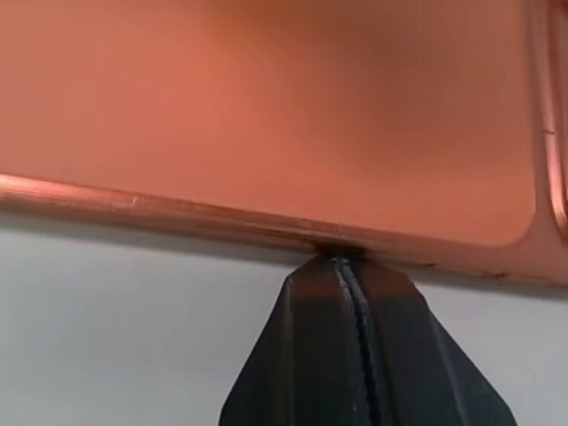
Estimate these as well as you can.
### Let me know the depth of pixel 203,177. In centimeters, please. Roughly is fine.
9 cm

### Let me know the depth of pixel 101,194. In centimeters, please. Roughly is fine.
9 cm

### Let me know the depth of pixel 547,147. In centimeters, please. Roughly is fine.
11 cm

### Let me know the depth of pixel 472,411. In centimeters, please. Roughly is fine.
6 cm

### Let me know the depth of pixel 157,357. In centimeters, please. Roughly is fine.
9 cm

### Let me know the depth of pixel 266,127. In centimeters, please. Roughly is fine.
9 cm

